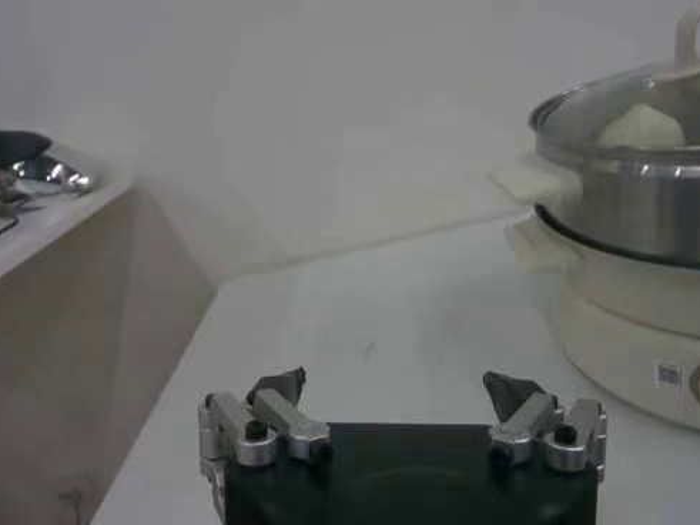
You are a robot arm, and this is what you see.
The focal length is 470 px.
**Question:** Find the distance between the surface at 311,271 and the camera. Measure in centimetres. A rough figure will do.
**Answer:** The camera is 74 centimetres from the surface at 311,271.

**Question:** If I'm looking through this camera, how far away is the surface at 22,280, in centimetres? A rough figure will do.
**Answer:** Roughly 81 centimetres from the viewpoint.

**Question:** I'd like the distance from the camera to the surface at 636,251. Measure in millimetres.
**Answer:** Approximately 287 millimetres.

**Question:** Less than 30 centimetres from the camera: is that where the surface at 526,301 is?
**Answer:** No.

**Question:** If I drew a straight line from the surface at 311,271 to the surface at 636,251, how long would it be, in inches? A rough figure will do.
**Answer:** Looks like 20 inches.

